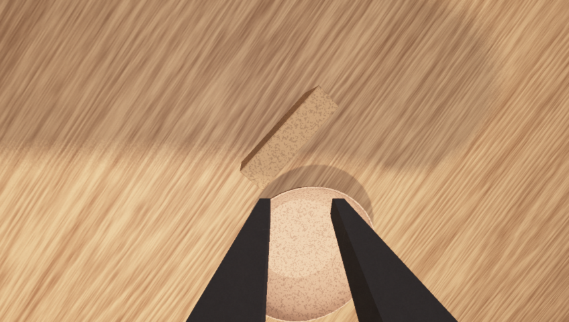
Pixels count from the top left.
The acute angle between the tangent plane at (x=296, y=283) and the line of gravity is 46 degrees.
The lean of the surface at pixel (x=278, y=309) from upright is 24 degrees.
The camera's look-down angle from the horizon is 76 degrees.
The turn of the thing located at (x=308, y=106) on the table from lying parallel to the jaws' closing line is 47 degrees.
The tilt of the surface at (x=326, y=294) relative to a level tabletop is 57 degrees.
